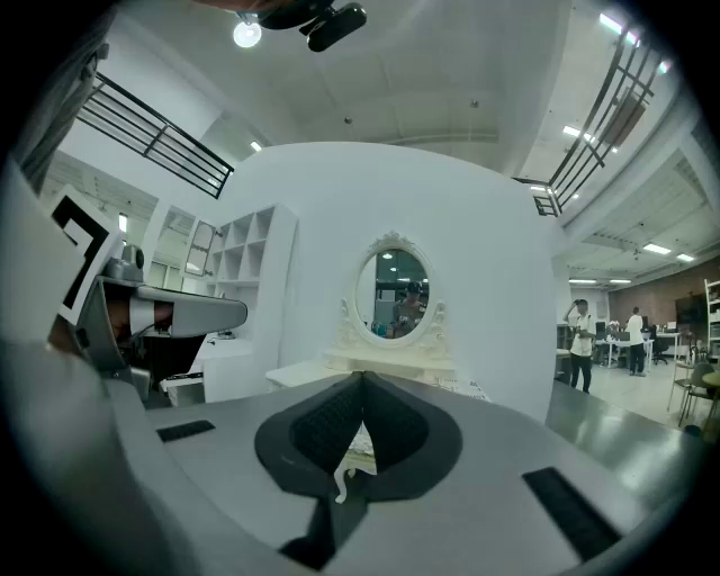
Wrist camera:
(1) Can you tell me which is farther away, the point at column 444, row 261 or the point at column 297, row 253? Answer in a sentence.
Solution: The point at column 297, row 253 is more distant.
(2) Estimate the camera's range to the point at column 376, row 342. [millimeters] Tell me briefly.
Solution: Roughly 945 mm.
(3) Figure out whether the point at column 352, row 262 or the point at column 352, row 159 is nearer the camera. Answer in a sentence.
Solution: The point at column 352, row 262 sits closer.
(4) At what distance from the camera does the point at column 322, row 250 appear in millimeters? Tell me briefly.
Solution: About 1215 mm from the camera.
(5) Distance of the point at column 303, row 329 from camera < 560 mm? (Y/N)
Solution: N
